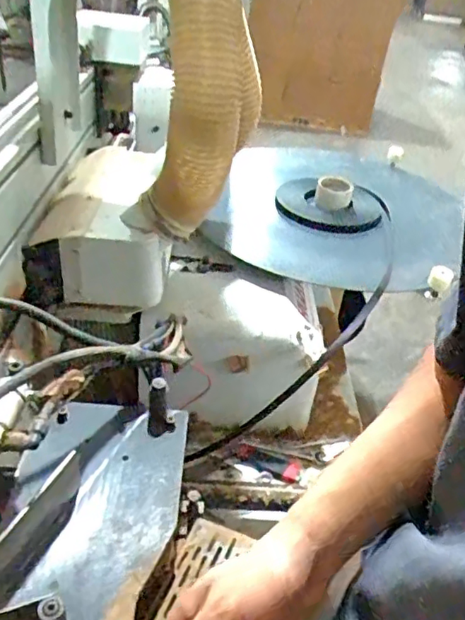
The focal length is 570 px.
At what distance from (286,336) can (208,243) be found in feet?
0.905

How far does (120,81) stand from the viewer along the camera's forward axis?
1.285m

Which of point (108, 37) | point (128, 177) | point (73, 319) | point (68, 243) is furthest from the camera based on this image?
point (108, 37)

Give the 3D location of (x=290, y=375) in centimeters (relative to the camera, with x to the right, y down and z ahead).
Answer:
(10.7, 12.1, 104.7)

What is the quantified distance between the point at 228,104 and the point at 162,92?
0.627 meters

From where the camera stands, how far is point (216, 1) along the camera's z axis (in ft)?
2.427

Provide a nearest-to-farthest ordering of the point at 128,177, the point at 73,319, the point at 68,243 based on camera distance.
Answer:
the point at 68,243 < the point at 73,319 < the point at 128,177

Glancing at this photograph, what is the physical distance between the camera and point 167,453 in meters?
0.711

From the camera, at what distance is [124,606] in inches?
21.88

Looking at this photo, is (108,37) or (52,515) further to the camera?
(108,37)

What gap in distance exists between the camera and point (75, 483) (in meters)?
0.671

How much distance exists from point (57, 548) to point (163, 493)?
12.4 centimetres

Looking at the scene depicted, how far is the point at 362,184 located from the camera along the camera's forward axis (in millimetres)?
1373

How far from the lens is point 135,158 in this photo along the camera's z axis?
4.091 ft

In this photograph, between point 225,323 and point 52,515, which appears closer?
point 52,515

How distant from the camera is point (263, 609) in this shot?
390 mm

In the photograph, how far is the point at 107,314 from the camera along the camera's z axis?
994 mm

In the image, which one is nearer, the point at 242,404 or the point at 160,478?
the point at 160,478

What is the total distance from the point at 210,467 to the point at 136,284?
37.9 centimetres

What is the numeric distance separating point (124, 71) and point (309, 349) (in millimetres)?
779

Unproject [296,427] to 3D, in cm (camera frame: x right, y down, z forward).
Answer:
(13.0, 23.8, 115.5)

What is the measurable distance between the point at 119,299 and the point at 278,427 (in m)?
0.415

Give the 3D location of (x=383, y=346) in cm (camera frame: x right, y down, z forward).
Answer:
(58.2, 13.9, 217.3)
